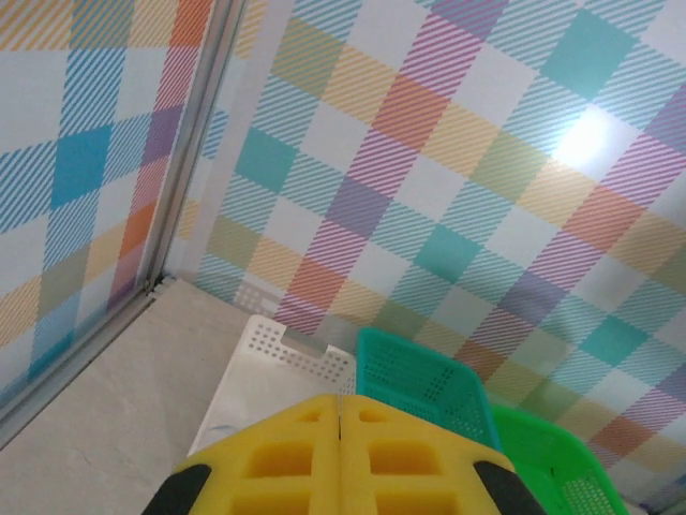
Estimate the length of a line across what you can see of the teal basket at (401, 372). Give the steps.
True size ~ 26.2 cm
Edge pixels: (357, 356), (490, 410)
Size in pixels = sqrt((490 - 357)**2 + (410 - 356)**2) = 144 px
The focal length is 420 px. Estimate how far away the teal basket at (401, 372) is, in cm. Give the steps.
Distance from the camera = focal length * true size / size in pixels = 420 * 26.2 / 144 = 76.4 cm
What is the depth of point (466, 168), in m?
0.660
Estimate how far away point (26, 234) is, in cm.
43.0
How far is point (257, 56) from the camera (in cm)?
63.2
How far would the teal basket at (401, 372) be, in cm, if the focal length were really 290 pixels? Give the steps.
Distance from the camera = focal length * true size / size in pixels = 290 * 26.2 / 144 = 52.8 cm
